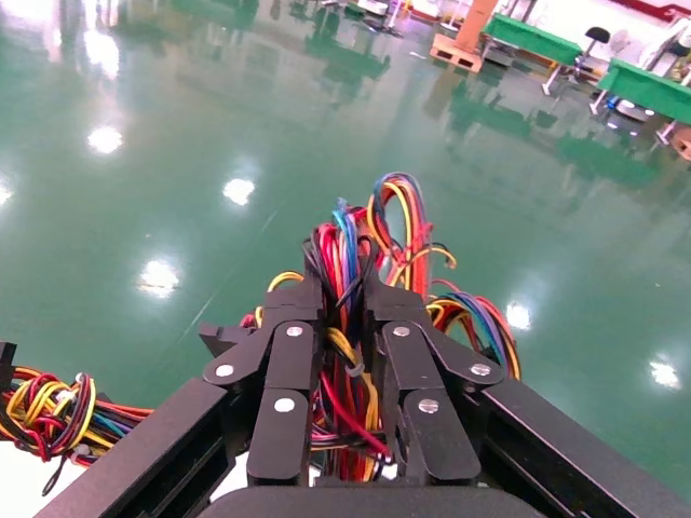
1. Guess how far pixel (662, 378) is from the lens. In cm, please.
Pixel (662, 378) sits about 192.4cm away.
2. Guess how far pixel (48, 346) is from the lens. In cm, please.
Pixel (48, 346) sits about 118.8cm away.
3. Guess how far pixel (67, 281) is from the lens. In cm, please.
Pixel (67, 281) sits about 135.1cm away.
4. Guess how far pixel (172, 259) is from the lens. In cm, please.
Pixel (172, 259) sits about 154.4cm away.
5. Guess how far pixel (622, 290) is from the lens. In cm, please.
Pixel (622, 290) sits about 230.4cm away.
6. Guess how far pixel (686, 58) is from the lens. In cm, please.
Pixel (686, 58) sits about 428.8cm away.
